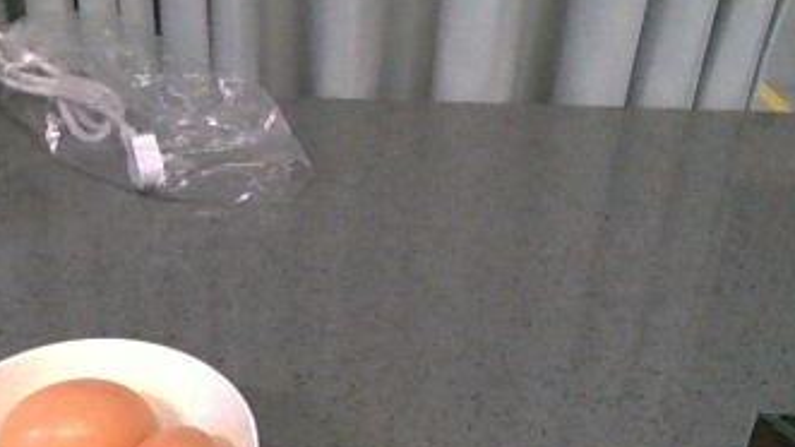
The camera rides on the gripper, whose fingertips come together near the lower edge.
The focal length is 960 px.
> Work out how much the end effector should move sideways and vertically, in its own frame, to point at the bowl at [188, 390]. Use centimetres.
3.6 cm to the left, then 16.9 cm down
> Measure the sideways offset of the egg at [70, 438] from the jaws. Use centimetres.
7.7 cm to the left
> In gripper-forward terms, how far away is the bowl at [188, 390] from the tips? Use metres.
approximately 0.209 m
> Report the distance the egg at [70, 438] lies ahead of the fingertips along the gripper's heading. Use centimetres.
approximately 18.3 cm
